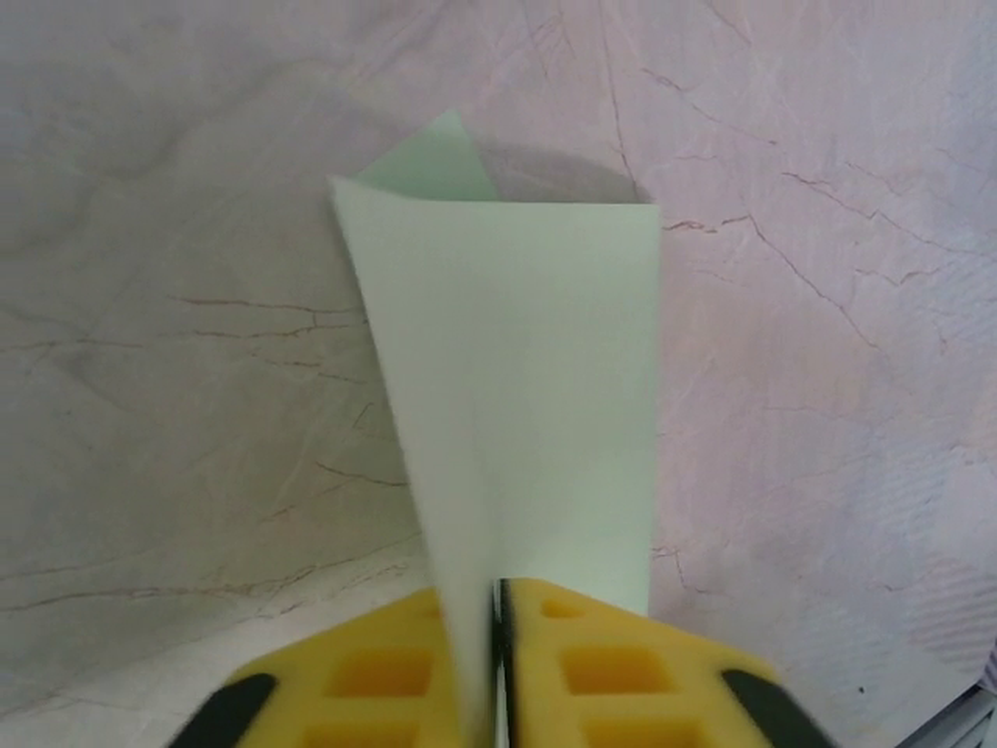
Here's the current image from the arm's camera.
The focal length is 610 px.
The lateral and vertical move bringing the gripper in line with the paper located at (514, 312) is 0 cm to the right and 3 cm up.
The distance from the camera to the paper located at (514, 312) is 12 cm.
